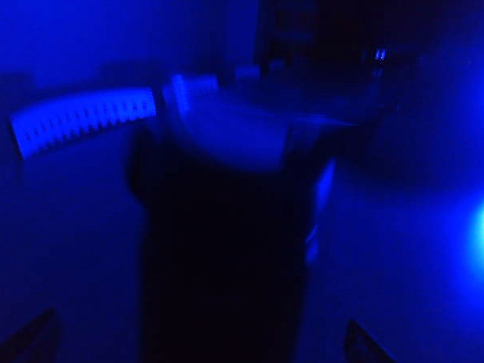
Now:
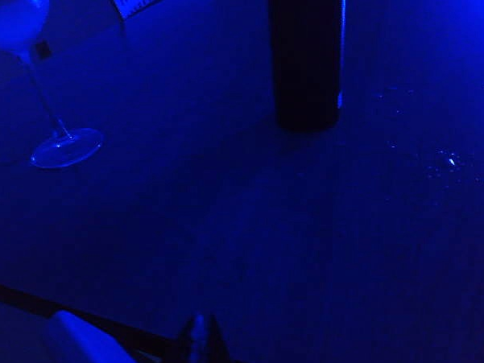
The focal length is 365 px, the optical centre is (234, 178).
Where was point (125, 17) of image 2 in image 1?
[26, 155]
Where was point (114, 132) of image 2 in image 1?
out of view
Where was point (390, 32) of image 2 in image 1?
[336, 278]
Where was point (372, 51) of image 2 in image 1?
[315, 315]
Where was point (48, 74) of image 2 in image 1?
out of view
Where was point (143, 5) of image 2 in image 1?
[60, 143]
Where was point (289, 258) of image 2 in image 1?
out of view
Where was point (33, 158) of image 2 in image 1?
out of view
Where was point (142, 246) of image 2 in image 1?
out of view
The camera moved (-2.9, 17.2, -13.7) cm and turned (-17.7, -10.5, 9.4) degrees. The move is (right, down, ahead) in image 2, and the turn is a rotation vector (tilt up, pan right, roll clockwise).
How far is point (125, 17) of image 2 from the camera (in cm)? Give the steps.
Same point in image 1: (26, 155)
Lens distortion: small
Without the rotation = (26, 155) rotated by (17.7, 10.5, -9.4) degrees = (89, 72)
Disparity in y = 72 - 17 = 55 px
Pixels from centre = 72 - 178 = -106 px
Depth = (focal length * move down - pixels from centre * move ahead) / disparity = (365 * 17.2 - (-106) * (-13.7)) / 55 = (6278 - 1452.2) / 55 = 4825.8 / 55 = 87.7 cm
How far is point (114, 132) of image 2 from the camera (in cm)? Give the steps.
Same point in image 1: out of view, so can't triangulate
Depth: about 41.8 cm
